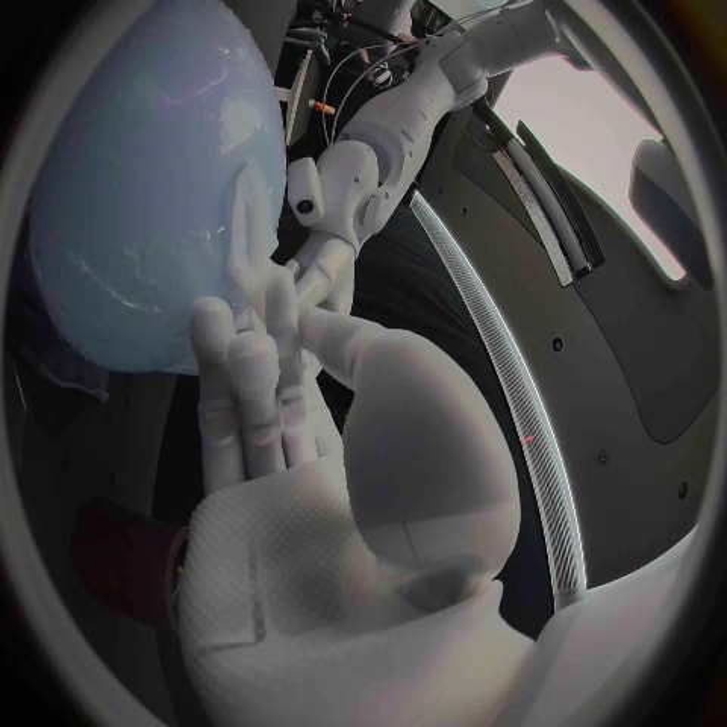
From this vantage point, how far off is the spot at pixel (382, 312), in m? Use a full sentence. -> The spot at pixel (382, 312) appears at a camera distance of 1.075 m.
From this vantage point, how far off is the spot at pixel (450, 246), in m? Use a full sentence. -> The spot at pixel (450, 246) appears at a camera distance of 1.797 m.
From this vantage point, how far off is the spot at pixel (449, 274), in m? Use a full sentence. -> The spot at pixel (449, 274) appears at a camera distance of 1.786 m.
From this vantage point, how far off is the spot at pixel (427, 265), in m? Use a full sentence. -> The spot at pixel (427, 265) appears at a camera distance of 1.639 m.
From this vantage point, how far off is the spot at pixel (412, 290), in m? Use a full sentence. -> The spot at pixel (412, 290) appears at a camera distance of 1.325 m.
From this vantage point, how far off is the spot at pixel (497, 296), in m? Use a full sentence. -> The spot at pixel (497, 296) appears at a camera distance of 1.362 m.
